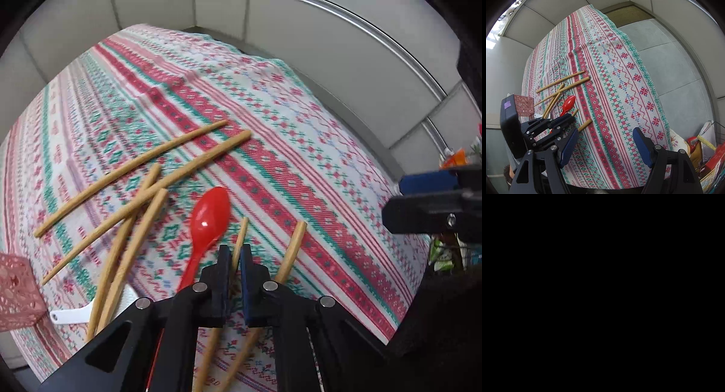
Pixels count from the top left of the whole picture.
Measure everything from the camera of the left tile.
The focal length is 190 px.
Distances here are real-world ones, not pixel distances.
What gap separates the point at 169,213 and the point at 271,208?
0.077m

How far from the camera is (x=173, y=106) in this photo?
160 millimetres

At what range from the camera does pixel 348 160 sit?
0.518ft

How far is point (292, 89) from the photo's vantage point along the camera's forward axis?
0.586 ft

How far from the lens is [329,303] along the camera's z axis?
0.064 meters

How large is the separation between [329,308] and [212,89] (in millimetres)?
207

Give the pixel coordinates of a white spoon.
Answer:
(75, 314)

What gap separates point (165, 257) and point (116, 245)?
4.0 cm

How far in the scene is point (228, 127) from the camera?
0.517 feet

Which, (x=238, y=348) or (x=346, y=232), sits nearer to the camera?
(x=238, y=348)

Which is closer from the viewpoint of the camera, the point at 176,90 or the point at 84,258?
the point at 84,258

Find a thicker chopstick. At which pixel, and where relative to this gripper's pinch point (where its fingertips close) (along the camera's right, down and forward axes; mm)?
(294, 243), offset (44, -5, 0)

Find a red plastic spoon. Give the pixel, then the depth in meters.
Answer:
[211,211], 0.129 meters

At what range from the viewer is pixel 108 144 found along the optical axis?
0.146 meters

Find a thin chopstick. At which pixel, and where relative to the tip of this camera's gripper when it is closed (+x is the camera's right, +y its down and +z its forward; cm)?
[242,232], offset (0.5, -1.4, 0.2)

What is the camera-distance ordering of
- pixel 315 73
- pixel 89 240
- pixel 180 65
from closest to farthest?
1. pixel 89 240
2. pixel 180 65
3. pixel 315 73

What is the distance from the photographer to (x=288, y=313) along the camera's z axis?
0.201 feet

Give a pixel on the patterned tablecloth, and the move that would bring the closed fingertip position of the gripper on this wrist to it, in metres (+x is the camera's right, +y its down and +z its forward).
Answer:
(271, 144), offset (0.032, -0.087, 0.025)

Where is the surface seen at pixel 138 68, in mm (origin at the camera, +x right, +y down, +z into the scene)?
(-141, -197, 186)

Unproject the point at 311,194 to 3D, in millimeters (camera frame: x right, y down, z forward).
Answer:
(63, -8, 146)

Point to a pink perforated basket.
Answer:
(15,289)

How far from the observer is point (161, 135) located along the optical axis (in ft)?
0.491

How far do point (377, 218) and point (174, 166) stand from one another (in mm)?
196
